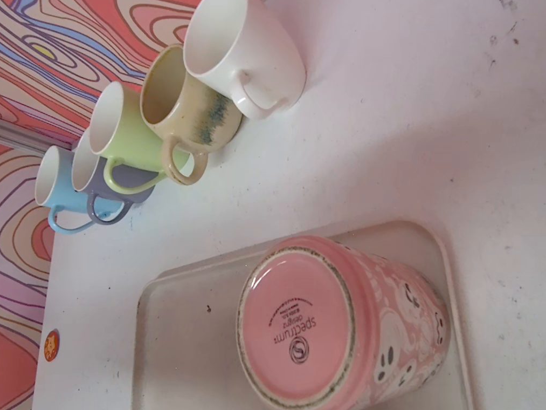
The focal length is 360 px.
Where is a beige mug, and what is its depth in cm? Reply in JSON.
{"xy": [194, 117], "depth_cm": 36.1}
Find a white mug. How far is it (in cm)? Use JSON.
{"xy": [240, 54], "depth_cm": 29.0}
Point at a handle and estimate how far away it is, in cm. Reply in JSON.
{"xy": [172, 139], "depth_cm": 37.0}
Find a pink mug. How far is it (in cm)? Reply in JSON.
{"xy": [345, 321], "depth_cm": 16.1}
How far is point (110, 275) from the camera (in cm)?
55.8
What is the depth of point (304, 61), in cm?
37.5
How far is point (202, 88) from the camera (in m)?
0.354
